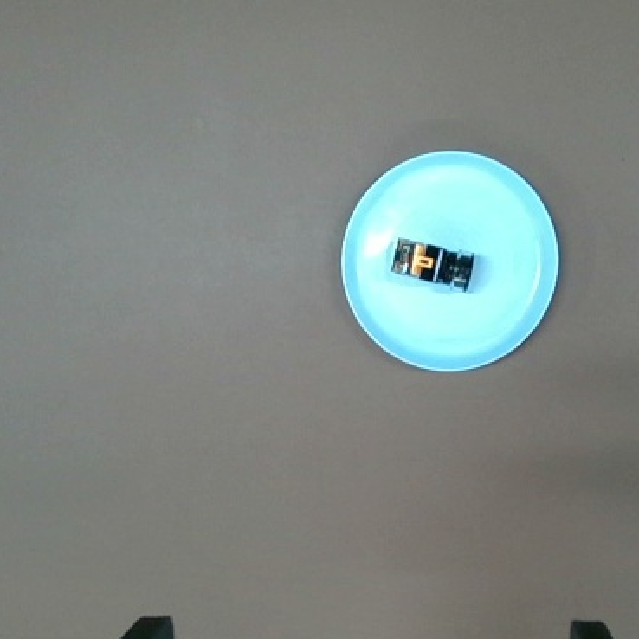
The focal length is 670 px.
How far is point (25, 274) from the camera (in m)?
0.622
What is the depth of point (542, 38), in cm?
55.6
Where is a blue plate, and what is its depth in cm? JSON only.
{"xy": [452, 335], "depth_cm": 59.8}
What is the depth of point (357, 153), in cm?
58.3
